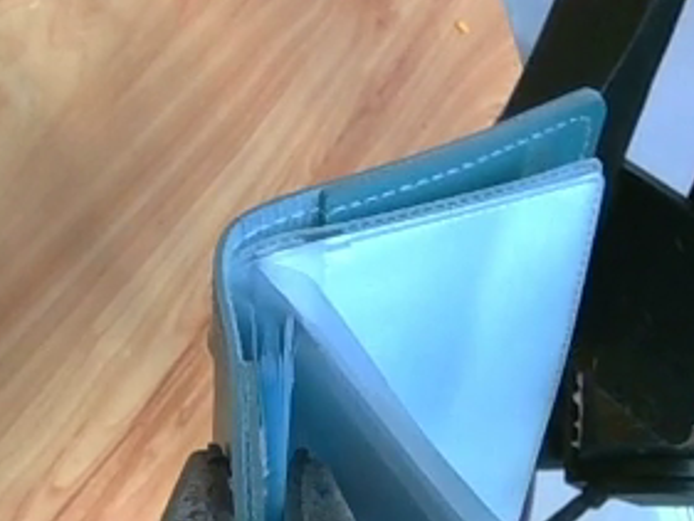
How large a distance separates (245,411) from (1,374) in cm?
17.7

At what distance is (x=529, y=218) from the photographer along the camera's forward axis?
17.4 cm

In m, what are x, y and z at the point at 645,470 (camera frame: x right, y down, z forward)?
(0.114, 0.081, 0.410)

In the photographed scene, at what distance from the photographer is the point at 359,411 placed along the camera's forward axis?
0.140 m

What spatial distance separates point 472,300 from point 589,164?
32 mm

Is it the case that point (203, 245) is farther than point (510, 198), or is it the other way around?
point (203, 245)

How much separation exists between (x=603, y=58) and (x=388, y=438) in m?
0.099

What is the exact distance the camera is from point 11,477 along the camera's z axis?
11.04 inches

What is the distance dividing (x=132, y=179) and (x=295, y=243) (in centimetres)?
20.3

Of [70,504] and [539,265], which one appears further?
[70,504]

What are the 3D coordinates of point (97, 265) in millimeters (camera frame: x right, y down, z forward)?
(-76, 2, 321)

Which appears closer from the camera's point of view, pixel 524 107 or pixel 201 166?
pixel 524 107

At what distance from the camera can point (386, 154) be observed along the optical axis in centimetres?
49.8

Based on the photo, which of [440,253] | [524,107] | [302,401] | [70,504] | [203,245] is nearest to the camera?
[302,401]

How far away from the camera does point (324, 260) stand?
15.0cm

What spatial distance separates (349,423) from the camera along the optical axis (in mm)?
140

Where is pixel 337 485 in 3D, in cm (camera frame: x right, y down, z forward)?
(-0.1, 2.7, 12.8)

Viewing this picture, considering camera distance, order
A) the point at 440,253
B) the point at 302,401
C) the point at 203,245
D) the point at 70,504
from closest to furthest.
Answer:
the point at 302,401
the point at 440,253
the point at 70,504
the point at 203,245

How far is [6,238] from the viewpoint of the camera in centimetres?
29.1

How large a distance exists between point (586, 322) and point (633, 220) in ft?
0.087

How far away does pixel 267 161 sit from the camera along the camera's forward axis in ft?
1.347

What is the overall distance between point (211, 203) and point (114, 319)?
68mm

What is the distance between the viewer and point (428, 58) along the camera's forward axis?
0.553 metres
